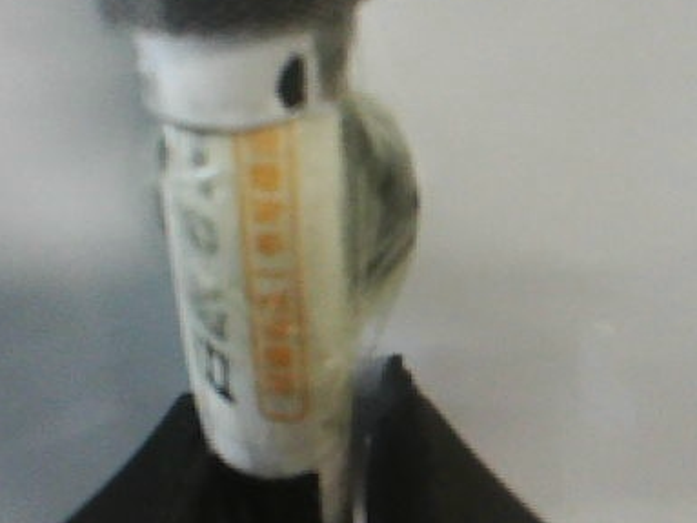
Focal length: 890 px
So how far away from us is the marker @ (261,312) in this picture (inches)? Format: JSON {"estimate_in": 3.2}
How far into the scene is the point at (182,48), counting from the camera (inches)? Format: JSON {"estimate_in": 2.8}
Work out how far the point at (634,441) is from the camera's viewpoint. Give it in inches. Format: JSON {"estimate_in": 5.7}
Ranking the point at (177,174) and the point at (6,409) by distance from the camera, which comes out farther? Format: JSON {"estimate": "point at (6,409)"}
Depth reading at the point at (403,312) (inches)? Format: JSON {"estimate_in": 5.3}
